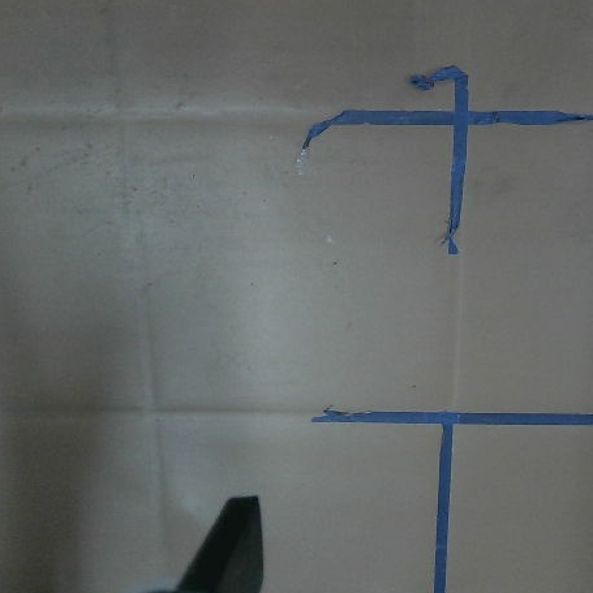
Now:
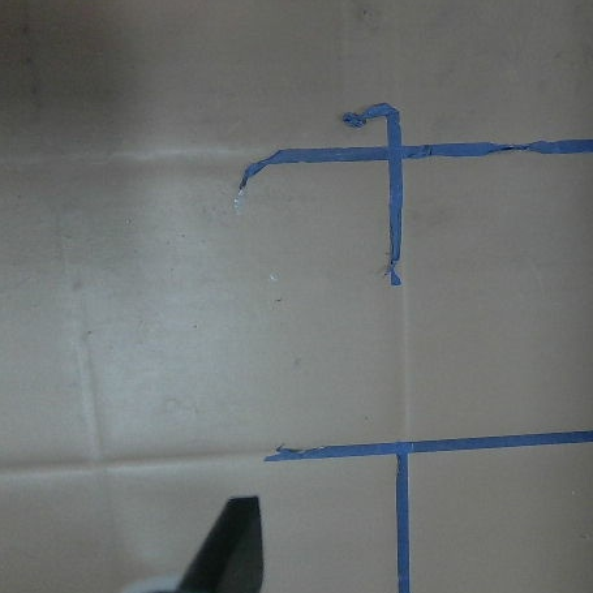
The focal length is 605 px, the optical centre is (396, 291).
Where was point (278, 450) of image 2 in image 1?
[325, 411]
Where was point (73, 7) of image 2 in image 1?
out of view
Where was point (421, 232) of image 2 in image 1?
[482, 201]
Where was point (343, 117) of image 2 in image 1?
[410, 79]
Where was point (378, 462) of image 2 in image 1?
[423, 430]
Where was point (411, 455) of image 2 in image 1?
[456, 426]
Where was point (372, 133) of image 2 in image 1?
[438, 97]
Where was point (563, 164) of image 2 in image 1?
out of view
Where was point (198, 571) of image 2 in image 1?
on the gripper
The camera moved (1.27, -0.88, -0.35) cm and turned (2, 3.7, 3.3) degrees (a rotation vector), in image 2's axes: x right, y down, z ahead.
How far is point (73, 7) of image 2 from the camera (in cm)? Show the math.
Match in image 1: out of view, so can't triangulate
Estimated depth ~ 41.5 cm
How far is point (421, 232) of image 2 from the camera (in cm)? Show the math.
Match in image 1: (482, 201)
Lens distortion: small
Without the rotation = (482, 201) rotated by (-2, -3.7, -3.3) degrees = (438, 219)
Shift in x = 438 - 421 = 17 px
Pixels from centre = 438 - 396 = 42 px
Depth = (focal length * move right - pixels from centre * move ahead) / shift = (605 * 1.27 - 42 * (-0.35)) / 17 = (768.35 - (-14.7)) / 17 = 783.05 / 17 = 46.1 cm
